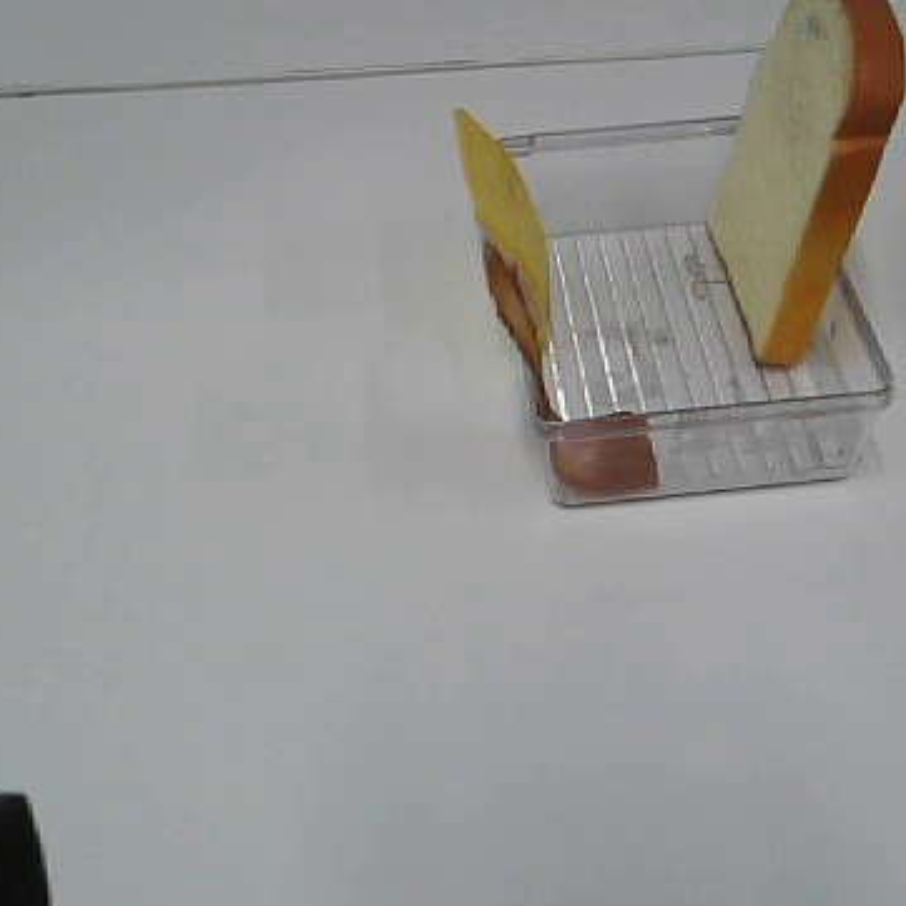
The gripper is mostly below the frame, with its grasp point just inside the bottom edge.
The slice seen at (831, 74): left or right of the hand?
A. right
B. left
A
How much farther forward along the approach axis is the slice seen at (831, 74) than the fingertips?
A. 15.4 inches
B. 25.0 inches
A
